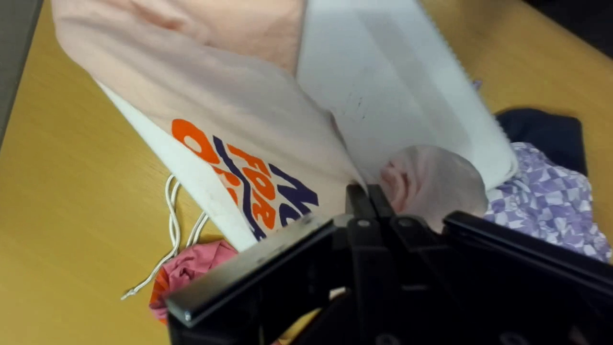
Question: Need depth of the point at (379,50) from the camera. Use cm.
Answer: around 29.1 centimeters

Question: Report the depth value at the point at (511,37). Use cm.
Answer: around 41.2 centimeters

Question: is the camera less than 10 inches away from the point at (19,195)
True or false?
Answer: false

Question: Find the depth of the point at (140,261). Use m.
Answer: around 0.588 meters

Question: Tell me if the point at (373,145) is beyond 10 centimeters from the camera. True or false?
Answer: true

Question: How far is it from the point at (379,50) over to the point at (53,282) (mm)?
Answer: around 688 millimeters

